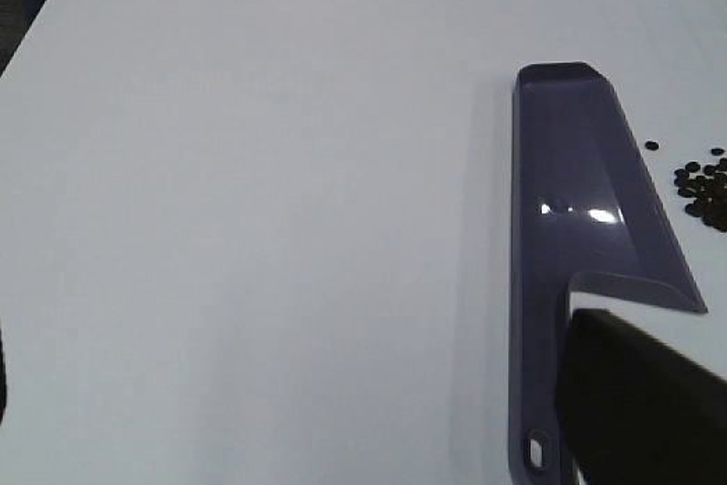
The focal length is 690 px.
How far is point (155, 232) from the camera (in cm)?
43.2
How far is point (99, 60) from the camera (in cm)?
53.9
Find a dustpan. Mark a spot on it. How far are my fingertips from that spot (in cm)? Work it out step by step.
Where the fingertips would meet: at (286, 355), depth ≈ 12.1 cm
Dustpan: at (582, 193), depth ≈ 45.0 cm
Ahead = object depth − fingertip depth = 45.0 − 12.1 = 32.9 cm
Right of the fingertips ≈ 19.2 cm
Down from the fingertips ≈ -2.0 cm
Total distance = √(ahead² + right² + down²) = √(32.9² + 19.2² + (-2.0)²) = 38.1 cm
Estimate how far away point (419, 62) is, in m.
0.549
